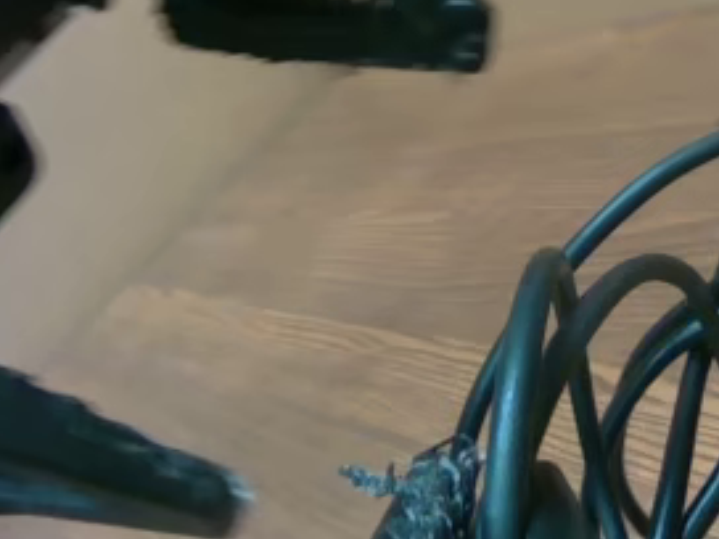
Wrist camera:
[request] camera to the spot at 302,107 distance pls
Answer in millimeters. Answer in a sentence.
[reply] Along the camera's viewing axis, the spot at 302,107 is 1161 mm out.
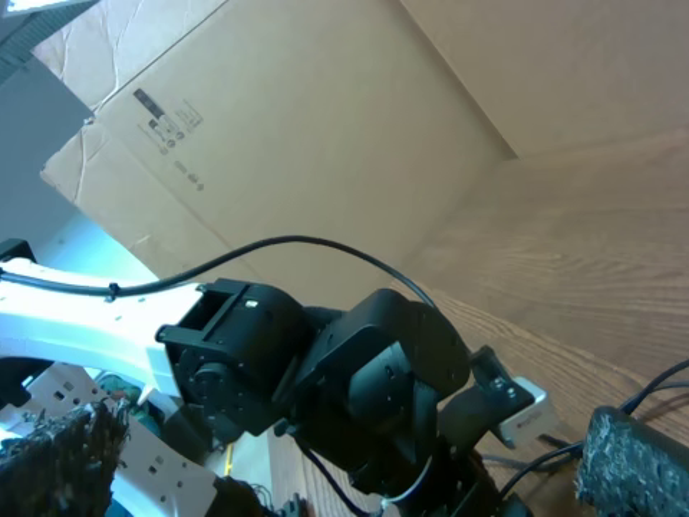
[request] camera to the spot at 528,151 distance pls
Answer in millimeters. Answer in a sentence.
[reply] Along the camera's viewing axis, the spot at 528,151 is 942 mm out.
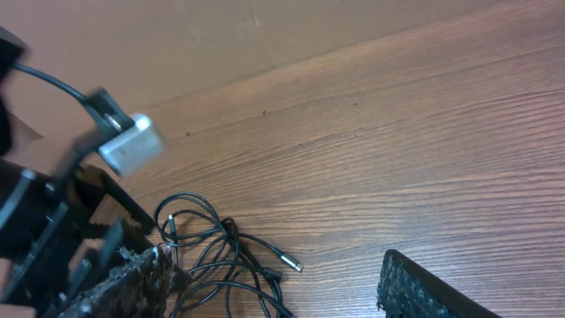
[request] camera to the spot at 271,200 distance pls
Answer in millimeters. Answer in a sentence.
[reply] Along the camera's viewing axis, the spot at 271,200 is 430 mm out.
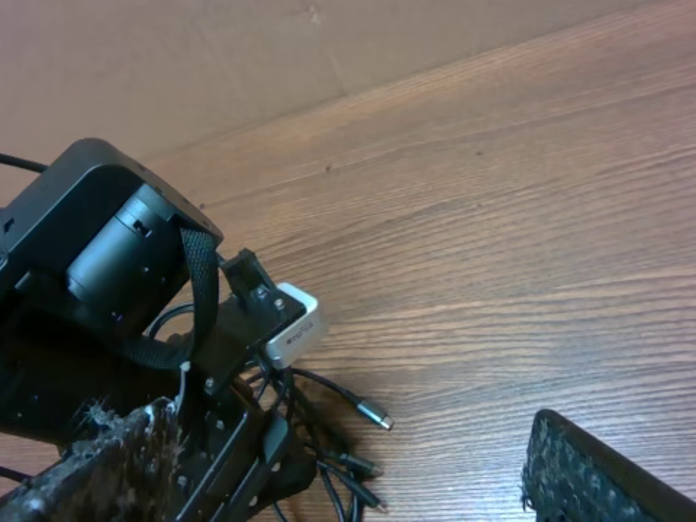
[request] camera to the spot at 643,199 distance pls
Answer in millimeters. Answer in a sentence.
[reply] Along the camera's viewing axis, the spot at 643,199 is 380 mm out.
